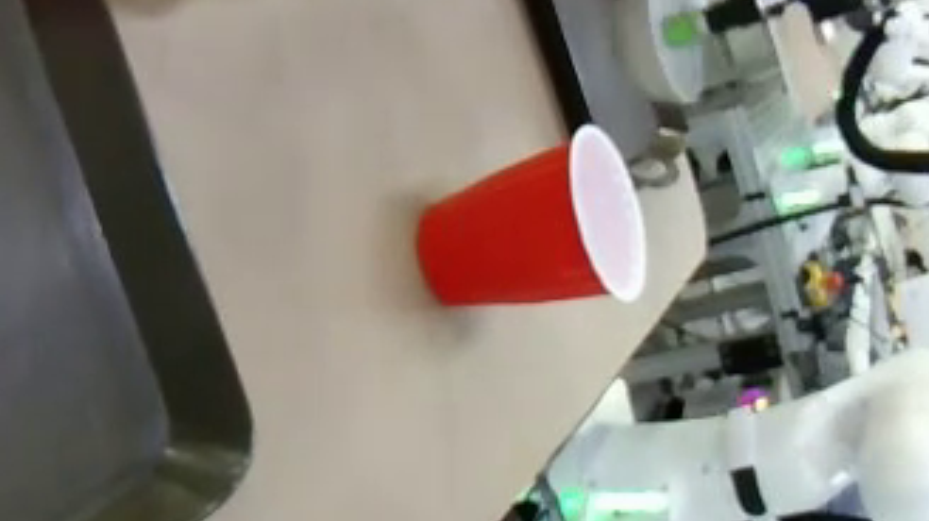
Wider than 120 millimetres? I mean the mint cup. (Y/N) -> I can't see the mint cup here.
